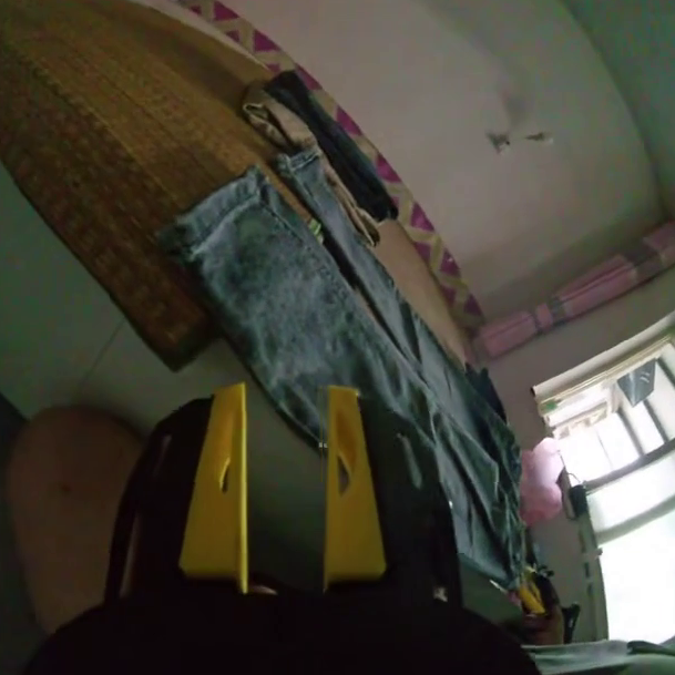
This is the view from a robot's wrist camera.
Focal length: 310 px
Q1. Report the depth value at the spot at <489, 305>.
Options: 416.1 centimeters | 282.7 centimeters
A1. 282.7 centimeters

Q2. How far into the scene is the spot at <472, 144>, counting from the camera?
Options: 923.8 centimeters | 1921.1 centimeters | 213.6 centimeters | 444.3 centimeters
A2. 213.6 centimeters

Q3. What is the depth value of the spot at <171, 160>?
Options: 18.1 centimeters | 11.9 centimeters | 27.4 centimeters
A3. 27.4 centimeters

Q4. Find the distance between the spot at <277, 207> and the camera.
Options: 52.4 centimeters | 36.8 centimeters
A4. 36.8 centimeters

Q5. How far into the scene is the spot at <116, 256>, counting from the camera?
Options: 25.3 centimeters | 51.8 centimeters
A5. 25.3 centimeters

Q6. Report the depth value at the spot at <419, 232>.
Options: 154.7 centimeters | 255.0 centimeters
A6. 255.0 centimeters

